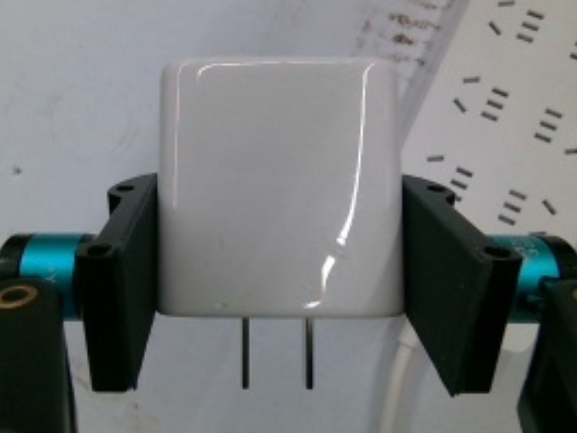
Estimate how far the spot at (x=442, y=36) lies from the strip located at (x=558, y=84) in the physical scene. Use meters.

Around 0.065m.

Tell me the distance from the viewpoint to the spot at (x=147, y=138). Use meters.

It's 0.266m away.

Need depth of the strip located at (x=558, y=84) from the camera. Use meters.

It's about 0.235m away.

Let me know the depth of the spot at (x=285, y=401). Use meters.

The spot at (x=285, y=401) sits about 0.249m away.

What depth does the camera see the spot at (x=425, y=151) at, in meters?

Looks like 0.232m.

